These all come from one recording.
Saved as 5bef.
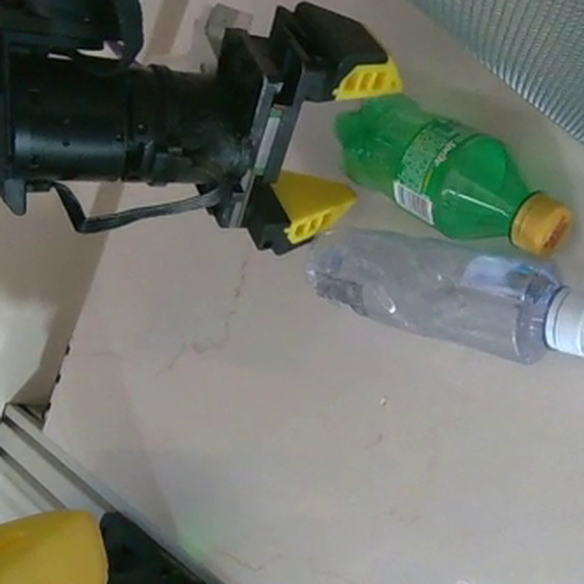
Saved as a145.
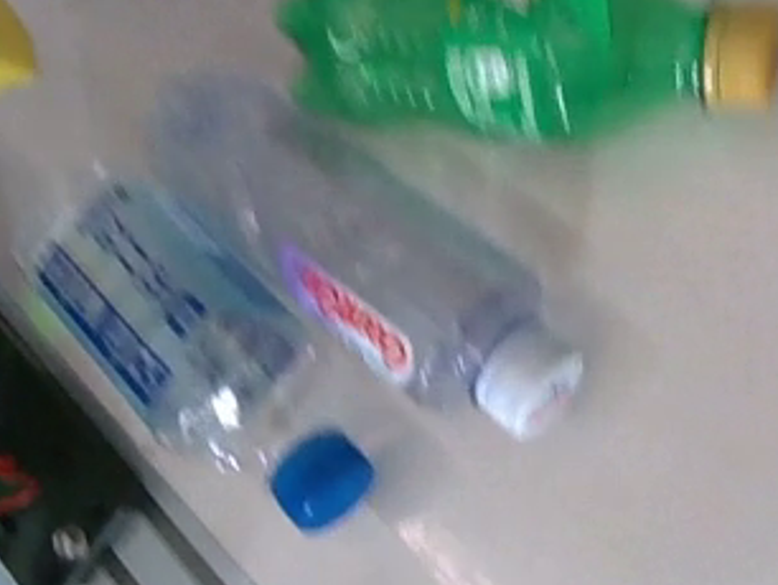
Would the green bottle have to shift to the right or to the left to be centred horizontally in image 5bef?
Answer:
left
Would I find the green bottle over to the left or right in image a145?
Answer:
right
